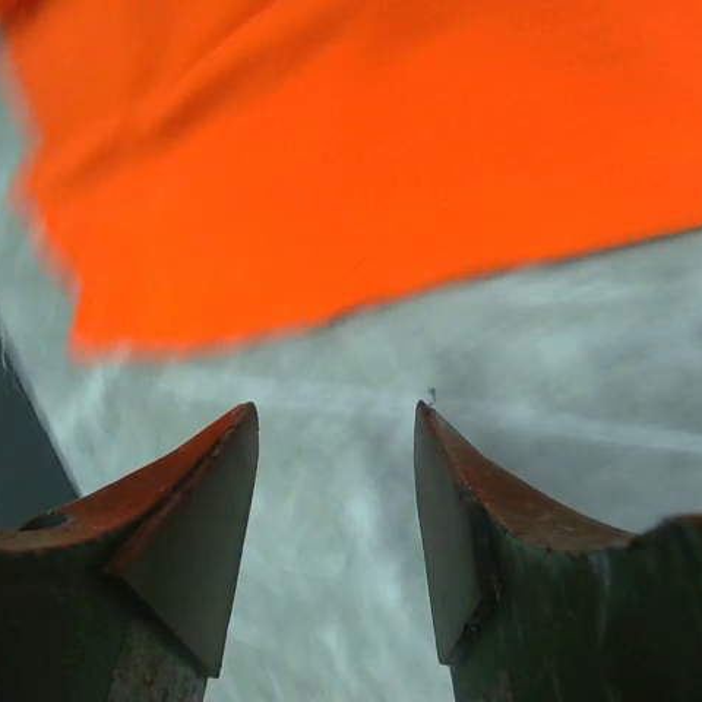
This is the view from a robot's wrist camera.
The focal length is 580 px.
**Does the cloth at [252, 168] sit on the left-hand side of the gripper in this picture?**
Yes

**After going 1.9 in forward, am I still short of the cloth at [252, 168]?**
Yes

